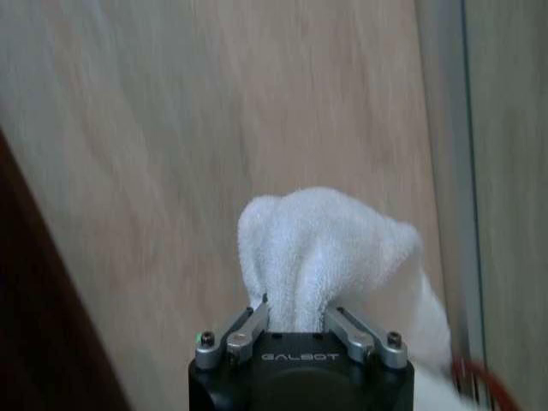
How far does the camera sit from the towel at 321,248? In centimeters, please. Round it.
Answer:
That's 18 centimeters.
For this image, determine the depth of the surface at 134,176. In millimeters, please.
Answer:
Its depth is about 321 millimeters.
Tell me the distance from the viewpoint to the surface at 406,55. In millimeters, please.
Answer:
331 millimeters from the camera.
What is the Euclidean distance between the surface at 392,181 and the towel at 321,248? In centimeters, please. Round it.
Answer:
My estimate is 22 centimeters.
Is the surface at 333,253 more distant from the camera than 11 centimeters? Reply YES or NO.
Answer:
YES
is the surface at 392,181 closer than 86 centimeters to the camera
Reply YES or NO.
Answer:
YES
